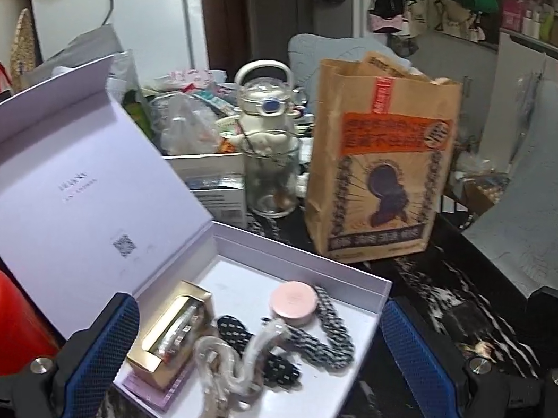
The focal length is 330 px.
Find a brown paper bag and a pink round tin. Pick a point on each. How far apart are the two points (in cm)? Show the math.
Brown paper bag: at (379, 160), depth ≈ 31.9 cm
Pink round tin: at (294, 298), depth ≈ 33.4 cm
Offset across the image ≈ 16.9 cm
Depth offset = 33.4 - 31.9 = 1.5 cm
Straight-line distance = √(offset across the image² + depth offset²) = √(16.9² + 1.5²) = 17.0 cm
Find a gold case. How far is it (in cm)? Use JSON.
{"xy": [174, 332], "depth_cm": 26.7}
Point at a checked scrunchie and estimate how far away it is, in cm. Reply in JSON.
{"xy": [332, 333], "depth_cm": 29.6}
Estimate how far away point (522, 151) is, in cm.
65.6
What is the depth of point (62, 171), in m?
0.299
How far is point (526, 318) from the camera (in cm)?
28.7
